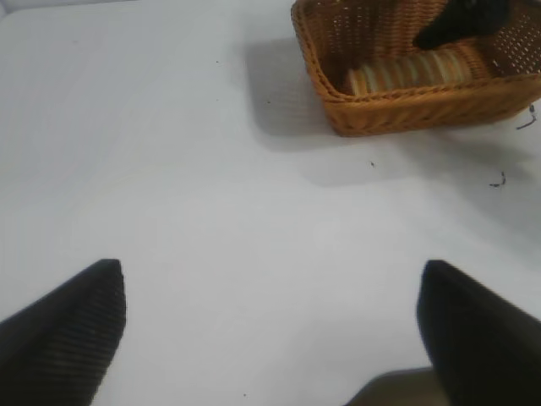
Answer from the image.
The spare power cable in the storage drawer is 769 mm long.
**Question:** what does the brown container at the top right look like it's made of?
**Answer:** It looks like woven wicker or a similar woven material.

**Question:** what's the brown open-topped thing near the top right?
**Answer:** It's a basket.

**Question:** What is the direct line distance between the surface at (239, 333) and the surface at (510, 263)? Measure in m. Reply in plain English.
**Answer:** approx 0.228 m

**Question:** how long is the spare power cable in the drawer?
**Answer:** 769 mm

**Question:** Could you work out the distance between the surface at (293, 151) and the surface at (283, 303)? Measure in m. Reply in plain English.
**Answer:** They're about 0.158 m apart.

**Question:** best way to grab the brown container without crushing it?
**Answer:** pinch the rim gently

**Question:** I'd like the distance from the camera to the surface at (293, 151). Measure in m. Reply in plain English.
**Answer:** Around 0.436 m.

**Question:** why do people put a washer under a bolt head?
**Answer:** It spreads the clamping load over a larger area and protects the surface.

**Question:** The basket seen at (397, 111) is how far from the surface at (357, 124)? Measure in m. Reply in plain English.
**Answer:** Roughly 0.040 m in a straight line.

